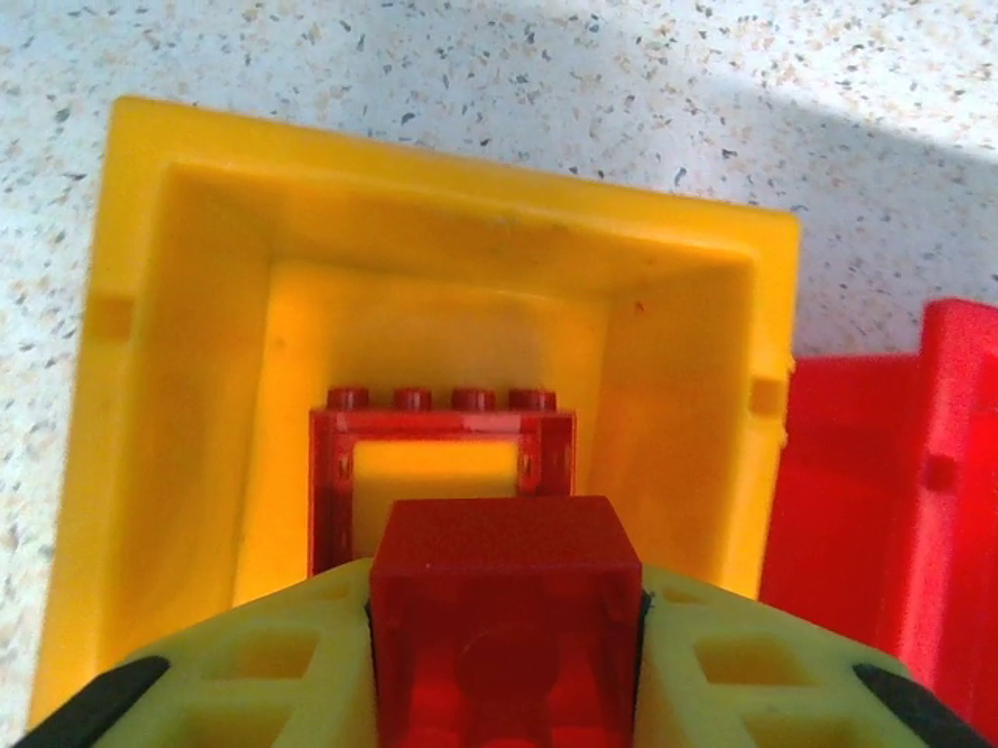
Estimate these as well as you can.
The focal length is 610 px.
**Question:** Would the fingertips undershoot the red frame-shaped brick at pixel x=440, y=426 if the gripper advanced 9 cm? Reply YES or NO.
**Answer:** NO

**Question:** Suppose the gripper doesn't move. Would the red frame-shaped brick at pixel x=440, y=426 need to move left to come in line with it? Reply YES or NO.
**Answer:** NO

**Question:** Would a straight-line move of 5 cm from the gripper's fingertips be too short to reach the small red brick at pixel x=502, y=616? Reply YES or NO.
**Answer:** NO

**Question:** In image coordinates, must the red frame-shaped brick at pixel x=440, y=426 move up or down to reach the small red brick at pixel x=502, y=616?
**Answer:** down

